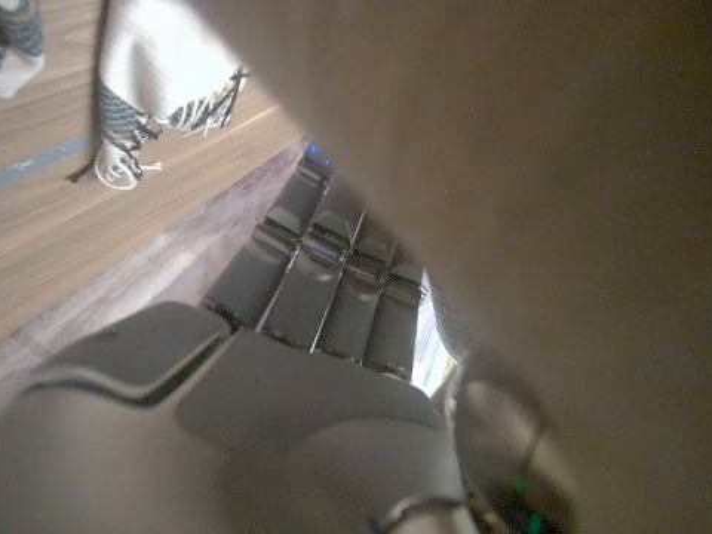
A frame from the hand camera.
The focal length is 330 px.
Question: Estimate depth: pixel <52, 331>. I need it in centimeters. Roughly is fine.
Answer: 45 centimetres.

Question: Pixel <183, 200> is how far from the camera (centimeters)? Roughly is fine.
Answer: 56 centimetres.

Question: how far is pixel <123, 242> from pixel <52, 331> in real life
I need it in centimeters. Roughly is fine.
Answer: 14 centimetres.

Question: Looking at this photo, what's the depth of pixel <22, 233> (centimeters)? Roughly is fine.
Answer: 33 centimetres.

